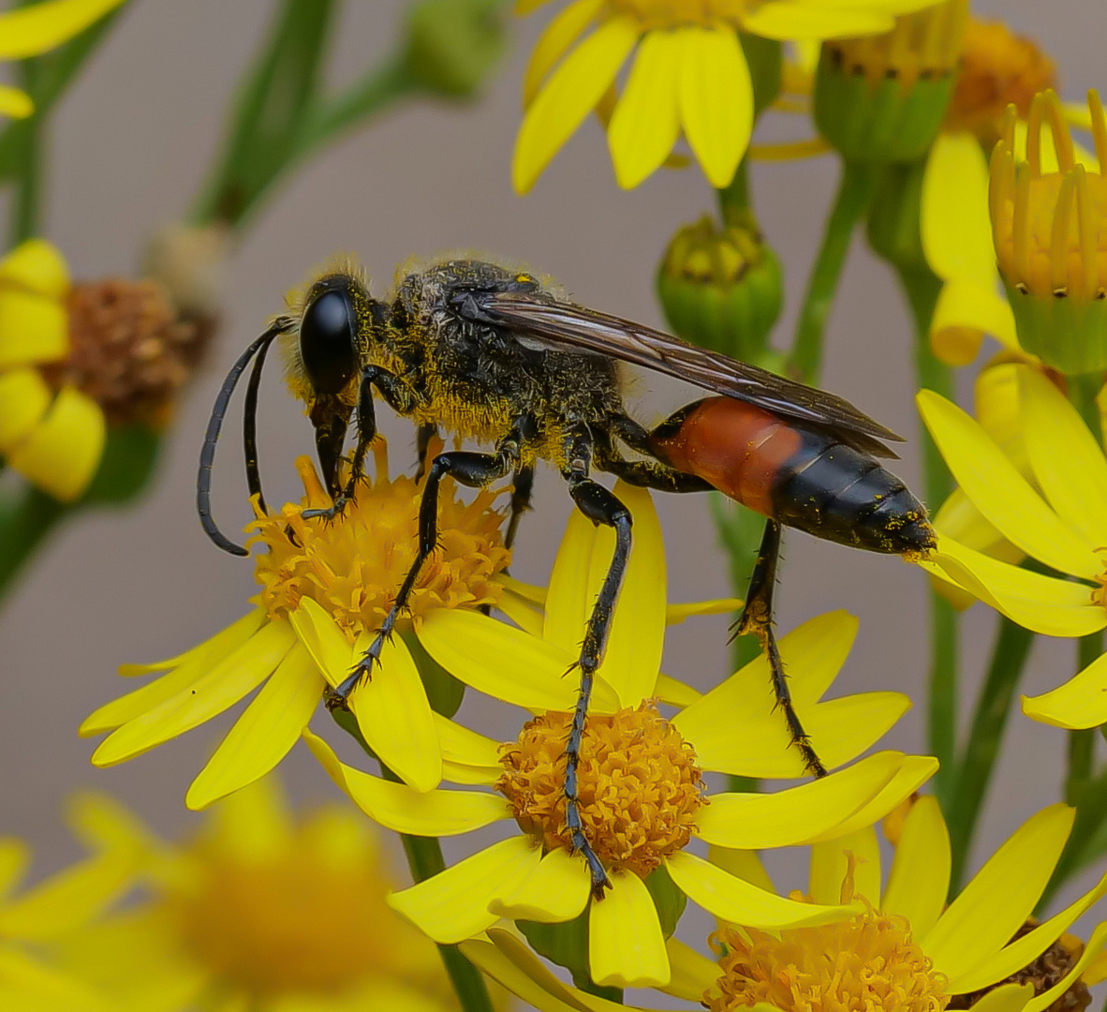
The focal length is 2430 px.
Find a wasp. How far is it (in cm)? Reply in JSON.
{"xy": [573, 425], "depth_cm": 8.3}
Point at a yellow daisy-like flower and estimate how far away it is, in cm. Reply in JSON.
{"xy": [627, 768], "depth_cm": 7.1}
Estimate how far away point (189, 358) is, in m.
0.098
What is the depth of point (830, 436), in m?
0.077
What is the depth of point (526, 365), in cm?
8.3
